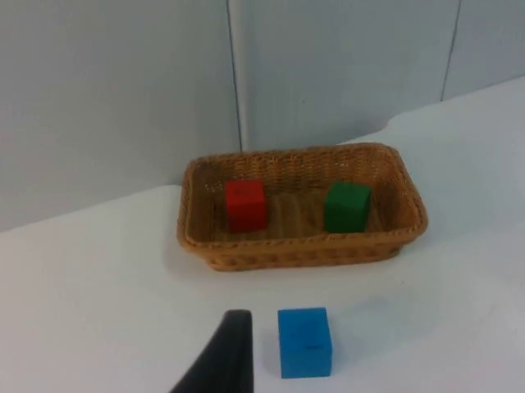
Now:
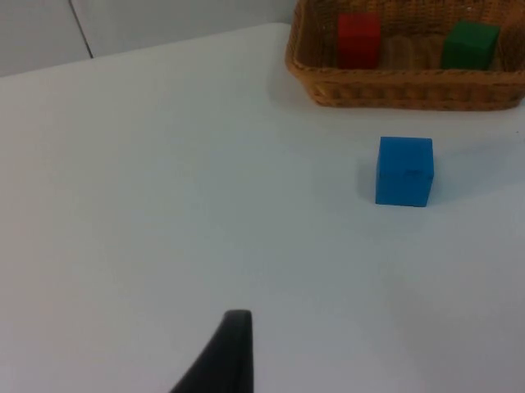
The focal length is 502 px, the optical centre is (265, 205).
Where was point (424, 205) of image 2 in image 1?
[328, 374]
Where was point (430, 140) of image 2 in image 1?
[324, 309]
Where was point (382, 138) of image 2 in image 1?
[280, 312]
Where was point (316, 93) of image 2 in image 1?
[212, 262]
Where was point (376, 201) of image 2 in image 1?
[282, 376]
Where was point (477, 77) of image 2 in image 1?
[357, 239]
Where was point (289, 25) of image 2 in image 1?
[180, 188]
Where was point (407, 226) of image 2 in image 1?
out of view
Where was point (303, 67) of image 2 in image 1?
[195, 243]
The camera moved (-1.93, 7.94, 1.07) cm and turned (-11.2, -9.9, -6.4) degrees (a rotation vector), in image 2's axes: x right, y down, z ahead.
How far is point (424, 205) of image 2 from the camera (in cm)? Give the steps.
Same point in image 1: (328, 374)
Lens distortion: small
Without the rotation = (328, 374) rotated by (11.2, 9.9, 6.4) degrees = (400, 285)
Shift in y = 285 - 205 = 80 px
Pixels from centre = 285 - 205 = 80 px
Depth = (focal length * move down - pixels from centre * move ahead) / shift = (502 * 7.94 - 80 * 1.07) / 80 = (3985.88 - 85.6) / 80 = 3900.28 / 80 = 48.8 cm
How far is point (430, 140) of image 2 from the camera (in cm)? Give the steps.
Same point in image 1: (324, 309)
Lens distortion: small
Without the rotation = (324, 309) rotated by (11.2, 9.9, 6.4) degrees = (406, 222)
Shift in y = 222 - 140 = 82 px
Pixels from centre = 222 - 205 = 17 px
Depth = (focal length * move down - pixels from centre * move ahead) / shift = (502 * 7.94 - 17 * 1.07) / 82 = (3985.88 - 18.19) / 82 = 3967.69 / 82 = 48.4 cm
